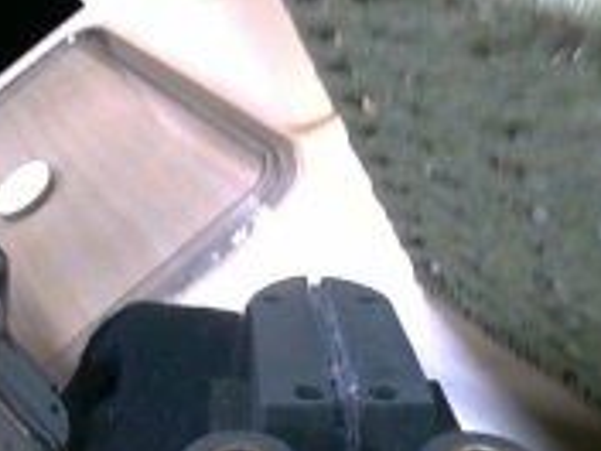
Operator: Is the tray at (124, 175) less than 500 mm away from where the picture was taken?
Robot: yes
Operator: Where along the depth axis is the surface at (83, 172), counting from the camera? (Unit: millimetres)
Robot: 385 mm from the camera.
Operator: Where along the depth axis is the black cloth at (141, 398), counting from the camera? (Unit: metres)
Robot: About 0.202 m.
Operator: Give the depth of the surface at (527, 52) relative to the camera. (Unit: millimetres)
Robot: I'd say 118 mm.
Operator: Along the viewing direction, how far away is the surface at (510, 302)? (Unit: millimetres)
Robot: Depth: 185 mm.
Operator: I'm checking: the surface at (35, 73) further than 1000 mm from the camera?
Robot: no
